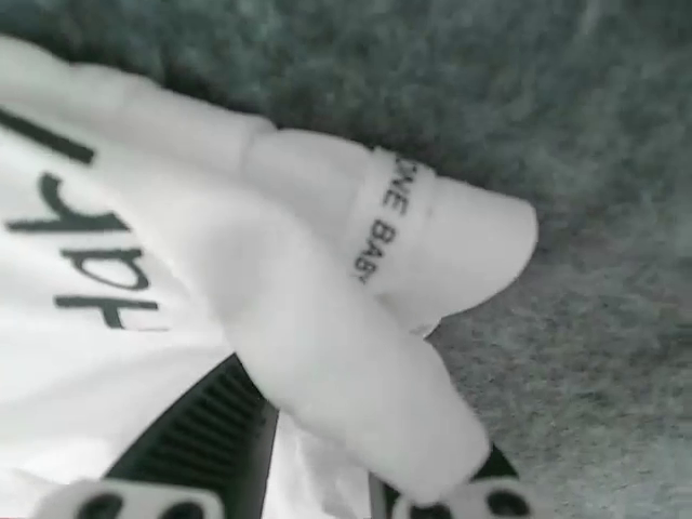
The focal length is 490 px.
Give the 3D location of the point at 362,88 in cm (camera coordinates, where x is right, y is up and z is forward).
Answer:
(0.1, 2.6, 7.3)

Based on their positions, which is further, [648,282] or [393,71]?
[648,282]

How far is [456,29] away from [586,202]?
0.131ft

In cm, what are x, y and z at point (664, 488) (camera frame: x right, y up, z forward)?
(11.6, -8.6, 18.4)

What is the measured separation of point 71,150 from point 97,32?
0.69 inches

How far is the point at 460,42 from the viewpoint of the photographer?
67 millimetres

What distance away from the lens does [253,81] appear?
0.074 metres

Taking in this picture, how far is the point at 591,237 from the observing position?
0.304ft

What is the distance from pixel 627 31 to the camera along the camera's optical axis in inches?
2.54

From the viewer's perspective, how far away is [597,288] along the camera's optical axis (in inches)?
4.06

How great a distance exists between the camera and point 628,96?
0.234ft

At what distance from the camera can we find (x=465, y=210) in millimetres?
76

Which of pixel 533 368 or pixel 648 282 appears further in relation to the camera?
pixel 533 368

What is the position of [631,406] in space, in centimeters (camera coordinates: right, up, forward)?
(7.8, -4.1, 13.9)

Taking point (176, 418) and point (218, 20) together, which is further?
point (176, 418)

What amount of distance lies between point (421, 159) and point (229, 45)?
34mm

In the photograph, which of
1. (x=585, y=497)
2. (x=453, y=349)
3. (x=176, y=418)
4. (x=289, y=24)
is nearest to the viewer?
(x=289, y=24)

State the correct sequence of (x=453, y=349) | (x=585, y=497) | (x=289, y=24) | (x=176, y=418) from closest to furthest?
(x=289, y=24) → (x=176, y=418) → (x=453, y=349) → (x=585, y=497)

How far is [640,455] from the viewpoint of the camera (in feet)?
0.536

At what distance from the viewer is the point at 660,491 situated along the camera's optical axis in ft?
0.610

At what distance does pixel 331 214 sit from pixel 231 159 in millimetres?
17
